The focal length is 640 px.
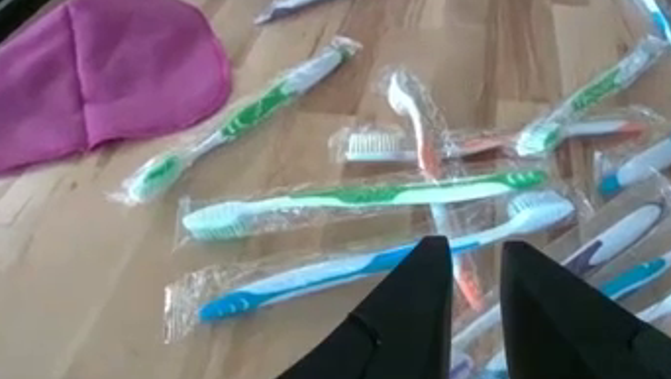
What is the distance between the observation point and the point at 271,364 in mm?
277

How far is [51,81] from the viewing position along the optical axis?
1.385ft

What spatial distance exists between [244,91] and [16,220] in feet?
0.506

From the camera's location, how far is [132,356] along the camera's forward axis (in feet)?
0.941

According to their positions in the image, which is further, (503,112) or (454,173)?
(503,112)

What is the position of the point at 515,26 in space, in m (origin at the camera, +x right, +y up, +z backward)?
(0.141, 0.128, -0.481)

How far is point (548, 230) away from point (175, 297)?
0.610 ft

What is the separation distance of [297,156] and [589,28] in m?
0.261

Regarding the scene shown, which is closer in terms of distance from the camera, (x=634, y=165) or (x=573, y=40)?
(x=634, y=165)

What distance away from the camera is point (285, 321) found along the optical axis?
0.293m

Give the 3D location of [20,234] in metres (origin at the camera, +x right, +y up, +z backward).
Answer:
(-0.159, -0.023, -0.347)

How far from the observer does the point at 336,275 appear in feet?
0.991

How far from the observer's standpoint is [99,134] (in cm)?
39.9

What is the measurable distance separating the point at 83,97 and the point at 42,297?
0.503ft

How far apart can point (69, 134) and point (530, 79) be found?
29.5cm

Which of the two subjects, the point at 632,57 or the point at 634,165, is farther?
the point at 632,57

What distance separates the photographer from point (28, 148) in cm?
39.0

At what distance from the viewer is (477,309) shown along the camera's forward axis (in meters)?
0.285

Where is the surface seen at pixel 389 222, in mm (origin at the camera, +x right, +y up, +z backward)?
(29, -17, -333)

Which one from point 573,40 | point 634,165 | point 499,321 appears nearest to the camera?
point 499,321

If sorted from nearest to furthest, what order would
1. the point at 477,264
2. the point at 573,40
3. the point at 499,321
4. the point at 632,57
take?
the point at 499,321
the point at 477,264
the point at 632,57
the point at 573,40

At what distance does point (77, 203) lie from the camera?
14.24 inches

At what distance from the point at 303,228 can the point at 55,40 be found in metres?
0.238
